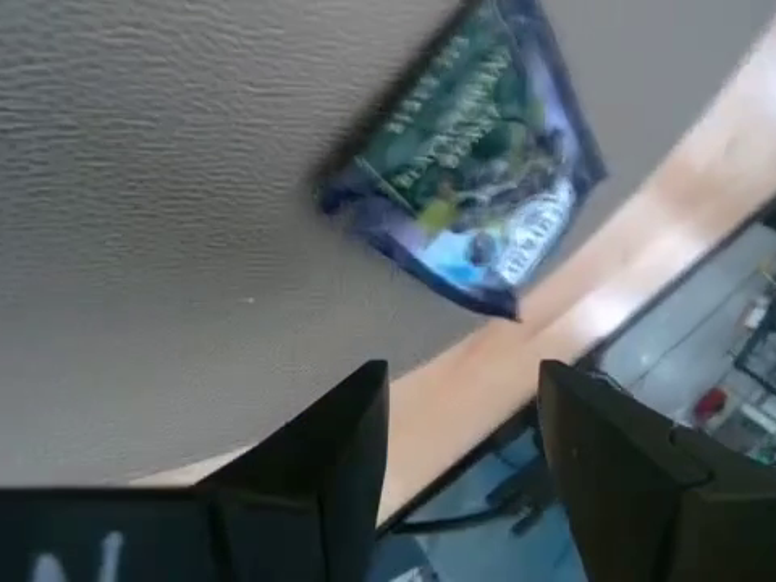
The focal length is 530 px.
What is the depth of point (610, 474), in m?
0.073
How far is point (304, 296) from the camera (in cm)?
12.3
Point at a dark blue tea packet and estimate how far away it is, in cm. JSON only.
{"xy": [472, 175], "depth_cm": 12.6}
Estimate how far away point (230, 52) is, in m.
0.081
